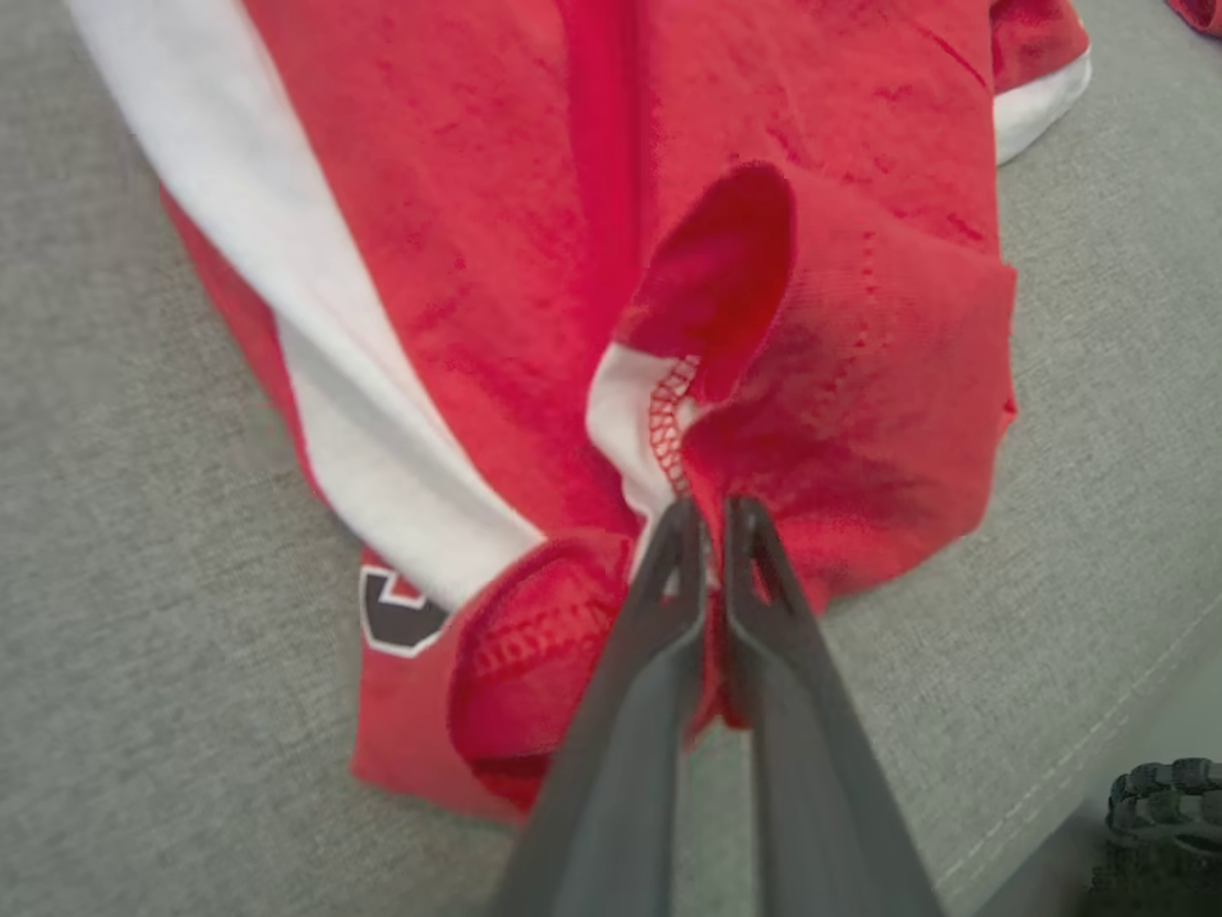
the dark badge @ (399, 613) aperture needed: 1.3 centimetres
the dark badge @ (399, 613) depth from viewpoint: 10.1 centimetres
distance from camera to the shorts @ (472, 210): 11.3 centimetres
